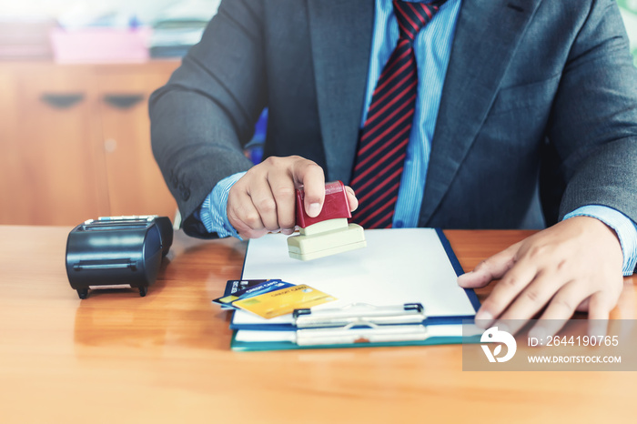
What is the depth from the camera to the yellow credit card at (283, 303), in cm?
52.9
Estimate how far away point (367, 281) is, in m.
0.556
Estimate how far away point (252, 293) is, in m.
0.558
